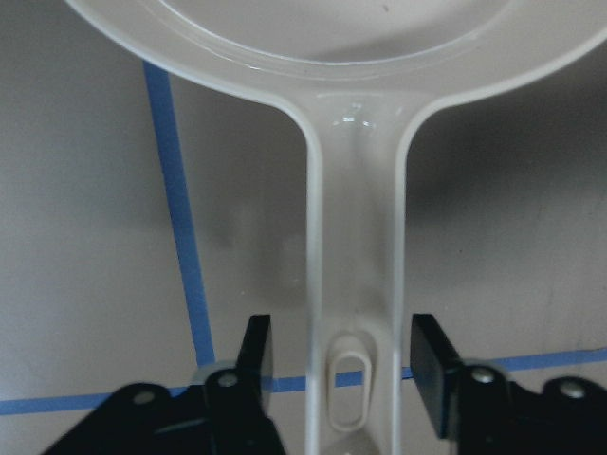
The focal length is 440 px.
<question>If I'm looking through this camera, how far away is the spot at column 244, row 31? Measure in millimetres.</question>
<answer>180</answer>
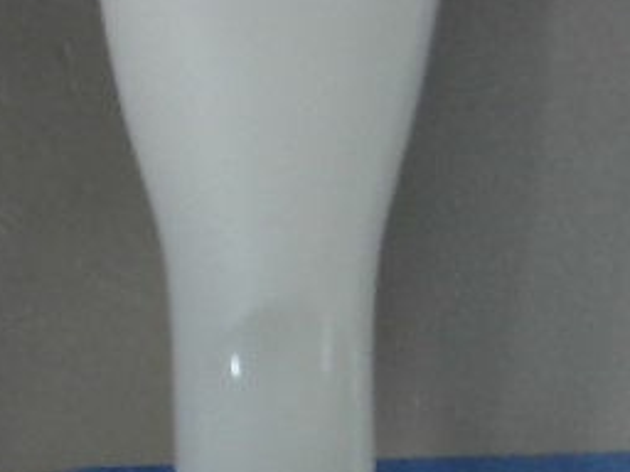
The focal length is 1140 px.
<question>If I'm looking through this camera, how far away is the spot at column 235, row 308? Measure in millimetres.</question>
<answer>132</answer>
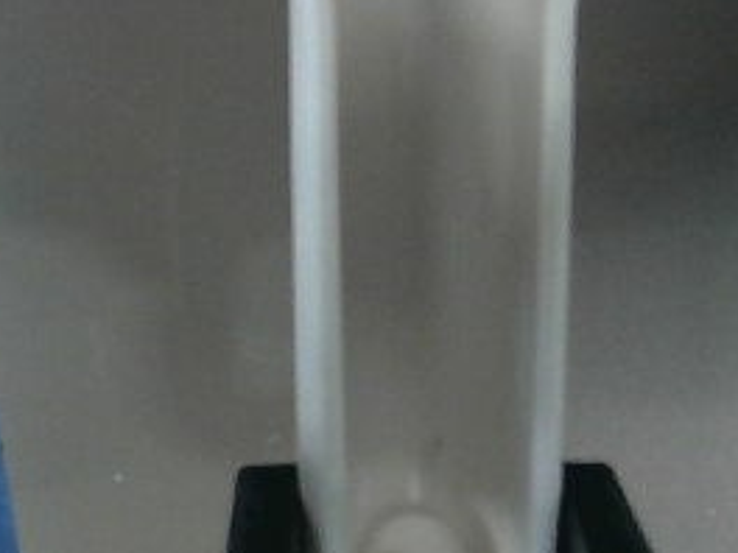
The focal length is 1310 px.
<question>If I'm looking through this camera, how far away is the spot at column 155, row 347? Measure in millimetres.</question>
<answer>221</answer>
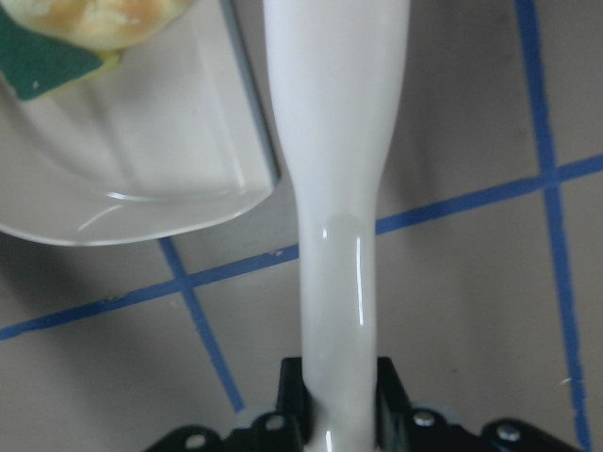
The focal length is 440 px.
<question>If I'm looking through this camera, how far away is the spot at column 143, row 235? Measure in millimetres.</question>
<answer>278</answer>
